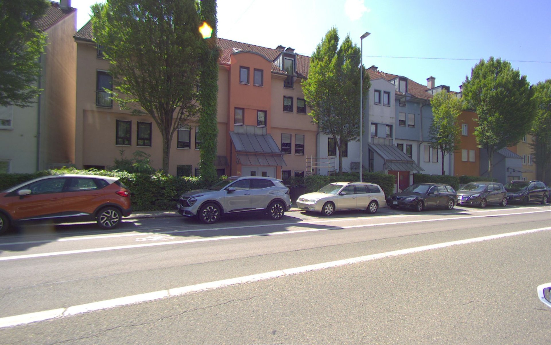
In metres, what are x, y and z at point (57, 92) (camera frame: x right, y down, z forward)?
(-13.85, -4.97, 17.76)

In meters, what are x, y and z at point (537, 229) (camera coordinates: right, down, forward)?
(7.55, 1.54, 8.20)

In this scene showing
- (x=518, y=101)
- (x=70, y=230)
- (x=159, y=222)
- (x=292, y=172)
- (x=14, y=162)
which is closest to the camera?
(x=70, y=230)

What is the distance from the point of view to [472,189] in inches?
730

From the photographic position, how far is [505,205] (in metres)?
17.7

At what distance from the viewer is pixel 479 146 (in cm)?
3174

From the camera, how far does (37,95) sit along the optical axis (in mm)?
15276

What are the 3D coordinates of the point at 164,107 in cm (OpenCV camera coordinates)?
(-535, -306, 1342)

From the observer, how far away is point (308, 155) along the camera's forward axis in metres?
18.8

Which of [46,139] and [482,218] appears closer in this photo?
[482,218]

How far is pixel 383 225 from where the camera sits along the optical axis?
9079 mm

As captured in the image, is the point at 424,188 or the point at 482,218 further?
the point at 424,188

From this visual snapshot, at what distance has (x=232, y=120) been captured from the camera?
1896 cm

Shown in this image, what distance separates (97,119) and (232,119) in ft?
26.0

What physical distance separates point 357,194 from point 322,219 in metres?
3.50

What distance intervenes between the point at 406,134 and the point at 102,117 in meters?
24.3

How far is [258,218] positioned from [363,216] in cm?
440

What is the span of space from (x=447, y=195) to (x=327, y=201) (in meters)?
9.08

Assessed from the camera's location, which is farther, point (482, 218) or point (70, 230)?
point (482, 218)

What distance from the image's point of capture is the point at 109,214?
8.47 metres

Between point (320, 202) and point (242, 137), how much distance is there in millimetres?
8088

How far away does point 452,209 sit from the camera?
1529cm

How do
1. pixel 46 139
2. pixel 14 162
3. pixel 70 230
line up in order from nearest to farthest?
pixel 70 230 < pixel 14 162 < pixel 46 139
